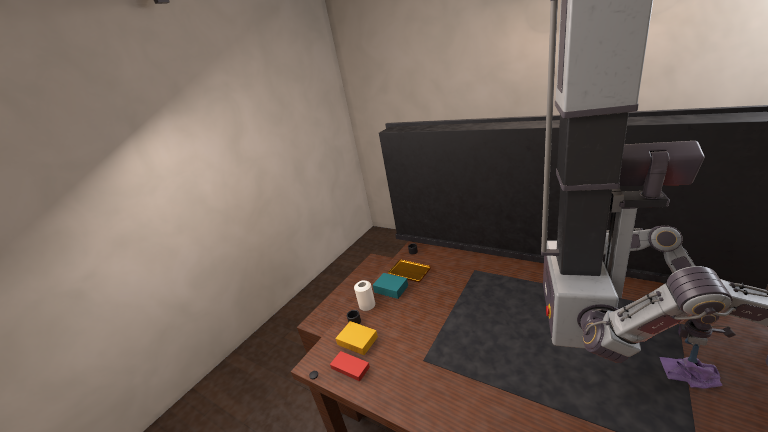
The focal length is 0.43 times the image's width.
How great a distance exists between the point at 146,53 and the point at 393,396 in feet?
7.585

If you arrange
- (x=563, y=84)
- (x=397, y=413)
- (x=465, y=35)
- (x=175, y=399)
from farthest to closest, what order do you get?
(x=465, y=35) > (x=175, y=399) > (x=397, y=413) > (x=563, y=84)

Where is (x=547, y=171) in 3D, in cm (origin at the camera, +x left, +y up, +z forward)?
(-45.9, 12.5, 96.4)

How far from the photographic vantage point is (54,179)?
175.2cm

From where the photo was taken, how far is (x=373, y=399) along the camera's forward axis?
136.5cm

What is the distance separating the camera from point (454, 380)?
1.378 meters

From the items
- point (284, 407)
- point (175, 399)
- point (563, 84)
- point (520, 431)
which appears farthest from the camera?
point (175, 399)

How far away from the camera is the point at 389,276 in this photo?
6.472ft

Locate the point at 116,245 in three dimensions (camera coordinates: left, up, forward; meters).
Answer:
(1.563, -0.172, 2.007)

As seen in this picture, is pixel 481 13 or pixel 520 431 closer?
pixel 520 431

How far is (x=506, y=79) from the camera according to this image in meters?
2.689

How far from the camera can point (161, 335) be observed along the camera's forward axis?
7.453 feet

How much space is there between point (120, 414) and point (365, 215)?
8.892 feet

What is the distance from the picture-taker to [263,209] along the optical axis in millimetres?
2848

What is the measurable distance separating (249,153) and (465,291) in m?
1.931

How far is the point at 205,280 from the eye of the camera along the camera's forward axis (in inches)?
97.97

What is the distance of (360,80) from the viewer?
337.4 cm

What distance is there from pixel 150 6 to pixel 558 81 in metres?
2.330

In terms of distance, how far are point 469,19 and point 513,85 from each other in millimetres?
604

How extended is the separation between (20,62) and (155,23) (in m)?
0.706

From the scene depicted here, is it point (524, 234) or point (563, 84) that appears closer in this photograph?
point (563, 84)

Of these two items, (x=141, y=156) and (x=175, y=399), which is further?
(x=175, y=399)

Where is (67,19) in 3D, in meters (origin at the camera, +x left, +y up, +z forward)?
(1.594, 0.990, 1.729)
